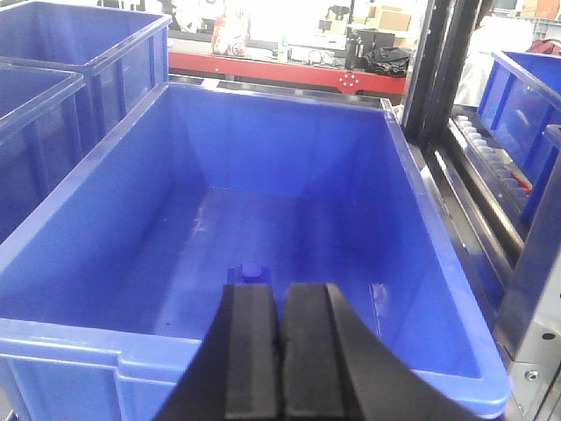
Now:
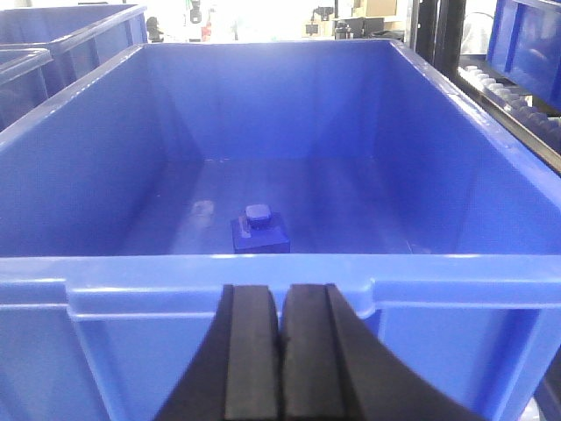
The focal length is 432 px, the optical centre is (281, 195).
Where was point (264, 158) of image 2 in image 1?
[261, 193]
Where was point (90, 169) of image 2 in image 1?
[116, 210]
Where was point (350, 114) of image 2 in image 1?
[342, 166]
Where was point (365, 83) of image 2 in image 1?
[359, 143]
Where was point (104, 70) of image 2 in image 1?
[135, 118]
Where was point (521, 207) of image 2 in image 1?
[446, 318]
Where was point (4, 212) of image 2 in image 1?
[53, 261]
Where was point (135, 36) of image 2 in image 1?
[157, 48]
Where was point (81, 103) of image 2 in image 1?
[115, 155]
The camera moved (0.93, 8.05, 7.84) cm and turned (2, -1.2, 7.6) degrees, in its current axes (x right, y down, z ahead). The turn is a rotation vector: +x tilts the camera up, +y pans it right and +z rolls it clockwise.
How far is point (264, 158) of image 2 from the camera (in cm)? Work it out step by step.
In image 1: (261, 193)
Lens distortion: small
With the camera's turn undone = (261, 193) rotated by (-2, 1.2, -7.6) degrees = (271, 210)
Disparity in y = 210 - 158 = 52 px
Pixels from centre = 210 - 195 = 15 px
Depth = (focal length * move down - pixels from centre * move ahead) / disparity = (432 * 8.05 - 15 * 7.84) / 52 = (3477.6 - 117.6) / 52 = 3360 / 52 = 64.6 cm
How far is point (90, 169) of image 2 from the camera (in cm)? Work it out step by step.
In image 1: (116, 210)
Lens distortion: small
With the camera's turn undone = (116, 210) rotated by (-2, 1.2, -7.6) degrees = (130, 246)
Disparity in y = 246 - 169 = 77 px
Pixels from centre = 246 - 195 = 51 px
Depth = (focal length * move down - pixels from centre * move ahead) / disparity = (432 * 8.05 - 51 * 7.84) / 77 = (3477.6 - 399.84) / 77 = 3077.76 / 77 = 40.0 cm
